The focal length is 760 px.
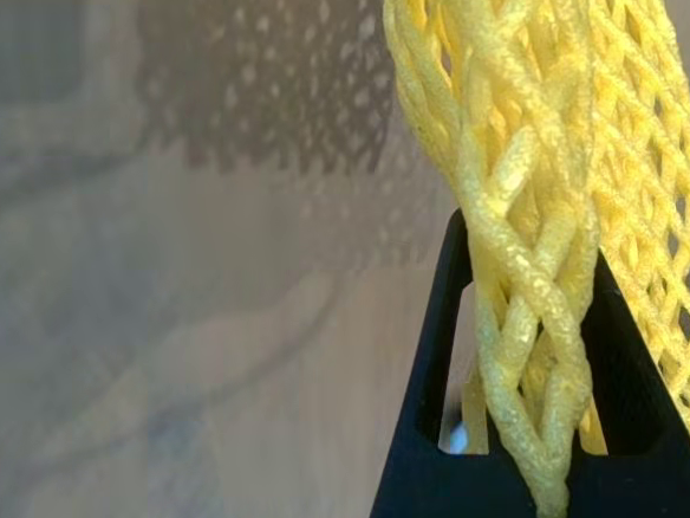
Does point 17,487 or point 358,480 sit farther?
point 358,480

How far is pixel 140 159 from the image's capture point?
0.751 ft

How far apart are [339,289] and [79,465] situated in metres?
0.106

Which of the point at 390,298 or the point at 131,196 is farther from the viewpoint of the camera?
the point at 390,298

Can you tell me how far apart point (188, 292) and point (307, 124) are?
0.221 ft

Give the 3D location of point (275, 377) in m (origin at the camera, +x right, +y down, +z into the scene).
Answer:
(-0.025, 0.044, 0.289)

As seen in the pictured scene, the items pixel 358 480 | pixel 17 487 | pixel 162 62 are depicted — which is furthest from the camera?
pixel 358 480

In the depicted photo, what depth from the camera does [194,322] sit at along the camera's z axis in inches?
10.35

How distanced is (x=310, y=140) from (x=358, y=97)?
21 millimetres

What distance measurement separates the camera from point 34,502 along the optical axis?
0.273 metres

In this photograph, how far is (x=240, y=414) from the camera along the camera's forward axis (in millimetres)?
290

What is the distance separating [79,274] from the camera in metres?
0.239

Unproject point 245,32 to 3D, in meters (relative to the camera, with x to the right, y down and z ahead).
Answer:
(-0.028, -0.065, 0.223)

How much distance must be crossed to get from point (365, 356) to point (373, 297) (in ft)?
0.089

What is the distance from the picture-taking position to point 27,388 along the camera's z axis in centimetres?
25.1

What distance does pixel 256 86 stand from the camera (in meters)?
0.232

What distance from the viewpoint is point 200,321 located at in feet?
0.865

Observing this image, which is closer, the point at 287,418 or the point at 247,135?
the point at 247,135

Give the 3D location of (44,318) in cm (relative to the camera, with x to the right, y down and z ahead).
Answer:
(-8.9, 1.8, 24.2)

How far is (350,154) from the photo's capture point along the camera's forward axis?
0.256m

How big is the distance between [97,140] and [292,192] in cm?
6.2

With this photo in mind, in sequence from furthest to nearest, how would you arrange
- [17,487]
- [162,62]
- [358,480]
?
[358,480] > [17,487] > [162,62]

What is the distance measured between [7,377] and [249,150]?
0.101 m
